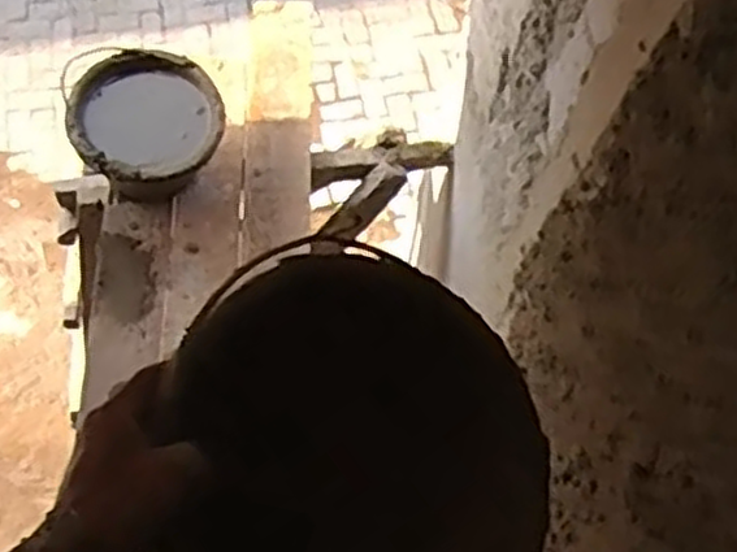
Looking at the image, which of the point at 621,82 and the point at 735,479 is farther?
the point at 621,82

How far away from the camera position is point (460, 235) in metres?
1.676

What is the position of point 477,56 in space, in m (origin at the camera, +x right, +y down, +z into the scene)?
(0.172, -0.353, 1.536)

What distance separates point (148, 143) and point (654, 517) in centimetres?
95.3

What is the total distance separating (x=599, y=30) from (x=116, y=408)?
80.4cm

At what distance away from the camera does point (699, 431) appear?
858 millimetres

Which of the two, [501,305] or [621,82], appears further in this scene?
[501,305]

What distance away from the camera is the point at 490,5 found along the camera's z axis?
1.454 metres

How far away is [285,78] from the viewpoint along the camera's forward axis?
173.6cm

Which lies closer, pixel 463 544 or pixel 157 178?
pixel 463 544

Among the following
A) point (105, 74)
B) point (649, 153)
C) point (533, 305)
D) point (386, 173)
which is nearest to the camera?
point (649, 153)

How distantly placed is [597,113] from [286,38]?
0.846 m

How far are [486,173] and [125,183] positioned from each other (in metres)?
0.584

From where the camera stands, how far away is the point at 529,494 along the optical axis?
599 mm

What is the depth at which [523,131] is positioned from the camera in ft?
4.518

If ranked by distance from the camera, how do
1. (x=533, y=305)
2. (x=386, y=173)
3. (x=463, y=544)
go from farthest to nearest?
(x=386, y=173) > (x=533, y=305) > (x=463, y=544)

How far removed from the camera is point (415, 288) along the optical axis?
58.0 cm

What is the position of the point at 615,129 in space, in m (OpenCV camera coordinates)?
(0.246, -0.151, 1.003)

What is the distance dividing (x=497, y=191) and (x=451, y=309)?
92.4cm

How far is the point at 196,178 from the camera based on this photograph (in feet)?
5.283

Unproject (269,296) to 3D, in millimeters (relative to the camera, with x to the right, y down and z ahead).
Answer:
(-58, 12, 556)

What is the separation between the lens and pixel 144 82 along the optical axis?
1.529 meters

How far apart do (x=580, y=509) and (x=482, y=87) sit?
67.0 cm
